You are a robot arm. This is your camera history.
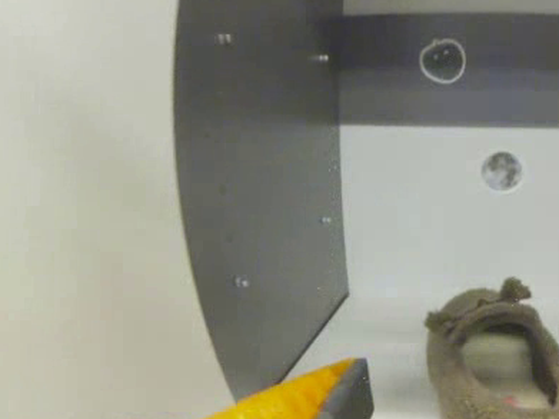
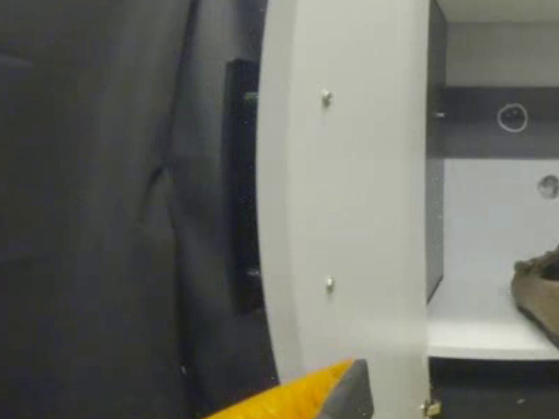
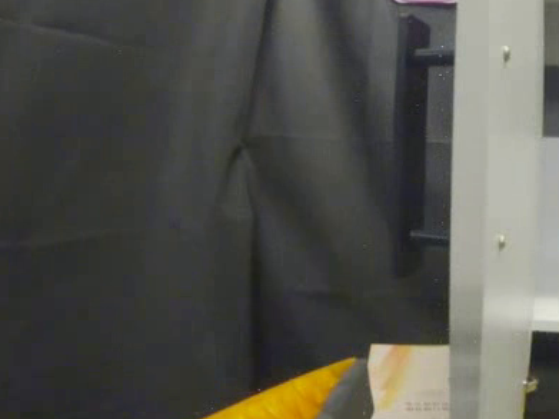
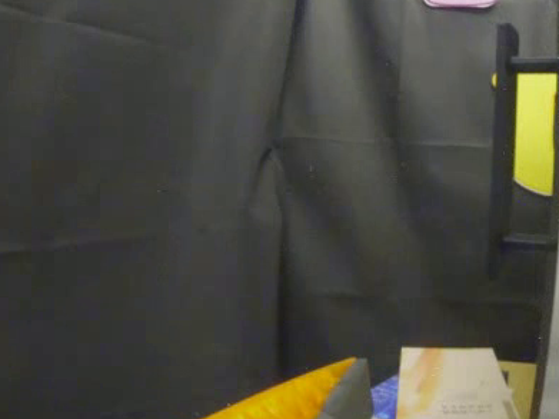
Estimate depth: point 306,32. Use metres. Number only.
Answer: 1.120
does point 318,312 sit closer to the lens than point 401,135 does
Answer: no
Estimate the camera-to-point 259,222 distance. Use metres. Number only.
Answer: 1.136
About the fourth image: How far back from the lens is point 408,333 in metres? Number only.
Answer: 1.106
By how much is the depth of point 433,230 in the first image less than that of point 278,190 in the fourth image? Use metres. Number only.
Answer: 0.751
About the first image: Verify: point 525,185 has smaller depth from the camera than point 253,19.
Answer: no
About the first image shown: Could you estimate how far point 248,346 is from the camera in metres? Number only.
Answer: 0.312
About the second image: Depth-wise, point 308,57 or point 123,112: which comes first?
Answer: point 308,57
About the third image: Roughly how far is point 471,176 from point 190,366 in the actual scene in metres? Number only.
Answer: 1.042
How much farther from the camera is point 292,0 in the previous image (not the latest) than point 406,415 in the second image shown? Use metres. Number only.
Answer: 0.725
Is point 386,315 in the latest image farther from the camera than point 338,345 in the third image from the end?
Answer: yes
